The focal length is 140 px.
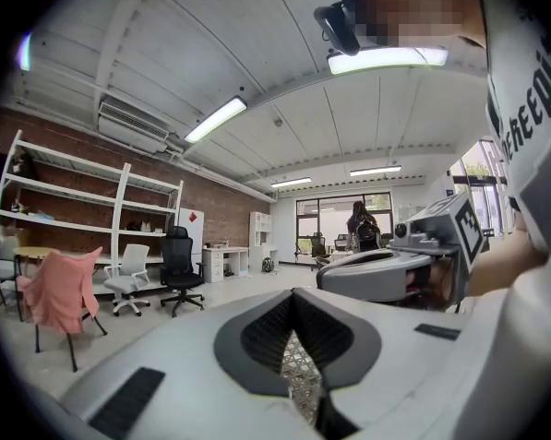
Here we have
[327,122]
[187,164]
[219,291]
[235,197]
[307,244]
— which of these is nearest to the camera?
[327,122]

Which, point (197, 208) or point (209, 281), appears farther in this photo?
point (197, 208)

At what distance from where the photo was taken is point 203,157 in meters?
2.63

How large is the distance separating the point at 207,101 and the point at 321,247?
3987 millimetres

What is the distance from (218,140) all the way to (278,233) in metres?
3.29

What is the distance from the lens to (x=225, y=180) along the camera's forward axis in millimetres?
3083

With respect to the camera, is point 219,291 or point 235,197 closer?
point 219,291

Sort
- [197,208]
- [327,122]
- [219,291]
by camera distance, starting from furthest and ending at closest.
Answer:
[197,208]
[219,291]
[327,122]

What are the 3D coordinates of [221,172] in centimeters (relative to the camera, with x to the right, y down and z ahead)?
(-138.0, -122.9, 337.4)

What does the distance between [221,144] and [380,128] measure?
2.66 meters

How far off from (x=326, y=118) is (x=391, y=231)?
3.33 meters

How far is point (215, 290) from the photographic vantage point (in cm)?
211.0

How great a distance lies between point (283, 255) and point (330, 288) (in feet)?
14.88

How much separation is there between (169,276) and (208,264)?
1068 mm

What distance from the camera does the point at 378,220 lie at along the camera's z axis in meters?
3.26

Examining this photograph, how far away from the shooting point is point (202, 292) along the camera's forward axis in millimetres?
1931

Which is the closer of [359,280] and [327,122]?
[359,280]

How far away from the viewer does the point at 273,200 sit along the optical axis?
4614mm

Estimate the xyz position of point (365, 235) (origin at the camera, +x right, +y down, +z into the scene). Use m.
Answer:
(1.070, 0.188, 1.455)

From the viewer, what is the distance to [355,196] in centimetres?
367.3

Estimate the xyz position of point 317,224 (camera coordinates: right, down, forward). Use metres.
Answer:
(1.276, 0.142, 4.149)

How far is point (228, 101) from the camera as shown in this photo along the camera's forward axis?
3.720 ft

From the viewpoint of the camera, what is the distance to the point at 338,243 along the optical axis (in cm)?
303.6
